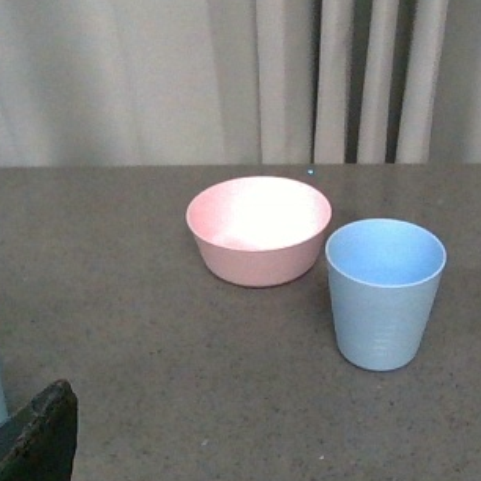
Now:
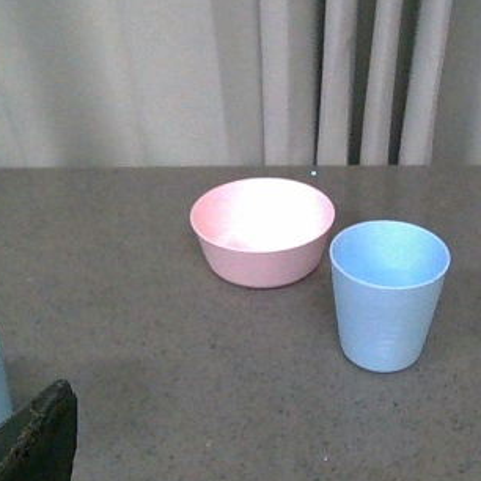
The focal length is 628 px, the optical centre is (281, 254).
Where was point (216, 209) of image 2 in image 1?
[212, 208]
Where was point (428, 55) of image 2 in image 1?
[425, 53]
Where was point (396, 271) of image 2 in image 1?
[393, 269]
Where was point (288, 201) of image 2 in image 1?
[284, 200]
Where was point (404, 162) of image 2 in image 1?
[401, 160]
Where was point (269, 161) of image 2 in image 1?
[266, 159]
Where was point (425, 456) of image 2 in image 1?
[421, 455]
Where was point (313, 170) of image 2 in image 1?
[310, 169]
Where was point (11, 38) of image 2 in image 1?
[7, 37]
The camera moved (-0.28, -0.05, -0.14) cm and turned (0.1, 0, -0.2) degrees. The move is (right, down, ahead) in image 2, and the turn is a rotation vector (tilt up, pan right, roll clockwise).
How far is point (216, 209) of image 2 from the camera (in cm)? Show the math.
Match in image 1: (212, 208)
Lens distortion: small
Corrected for the turn = (212, 208) rotated by (-0.1, 0, 0.2) degrees = (212, 209)
Parallax in x = 212 − 216 = -4 px, too small to triangulate
Depth by eye ≈ 55.3 cm
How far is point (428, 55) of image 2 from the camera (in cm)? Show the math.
Match in image 1: (425, 53)
Lens distortion: small
Corrected for the turn = (425, 53) rotated by (-0.1, 0, 0.2) degrees = (426, 55)
Parallax in x = 426 − 428 = -2 px, too small to triangulate
Depth by eye ≈ 61.4 cm
